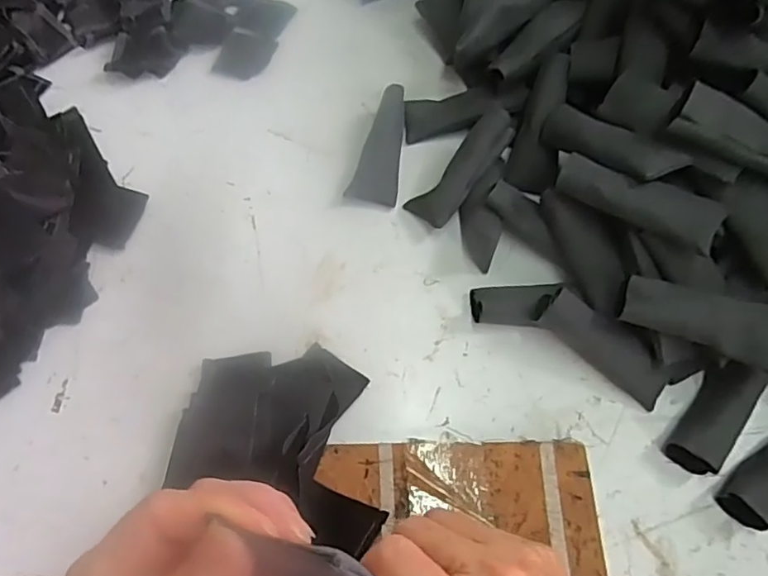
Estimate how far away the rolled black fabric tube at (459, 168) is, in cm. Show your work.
Endpoints: (510, 117), (421, 219)
Actual span ≈ 11.0 cm
Span in pixels = √((510 − 421)² + (219 − 117)²) = 135 px
Focal length ≈ 570 px
Depth = focal length × actual span / span in pixels = 570 × 11.0 / 135 = 46.4 cm
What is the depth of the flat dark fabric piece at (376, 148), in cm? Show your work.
Endpoints: (395, 84), (368, 202)
Actual span ≈ 10.5 cm
Span in pixels = √((395 − 368)² + (202 − 84)²) = 121 px
Depth = focal length × actual span / span in pixels = 570 × 10.5 / 121 = 49.5 cm
